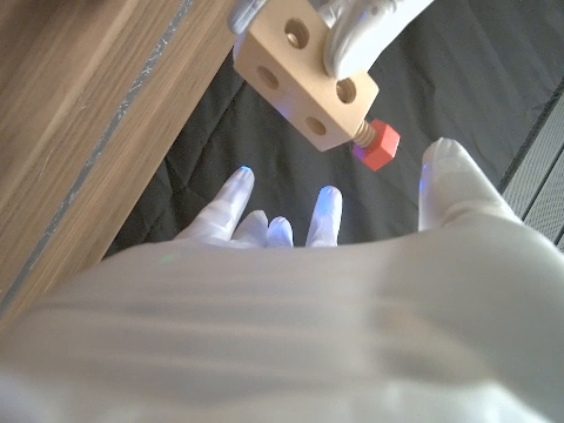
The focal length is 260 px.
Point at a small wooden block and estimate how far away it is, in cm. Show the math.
Position in the image: (321, 103)
Opposite edges: (255, 20), (361, 121)
Size in pixels = sqrt((361 - 255)^2 + (121 - 20)^2) = 146 px
Real size ≈ 5.7 cm
Depth = focal length * real size / size in pixels = 260 * 5.7 / 146 = 10.2 cm
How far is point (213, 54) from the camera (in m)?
0.46
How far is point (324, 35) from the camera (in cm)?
10.4
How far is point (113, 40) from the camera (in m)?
0.22
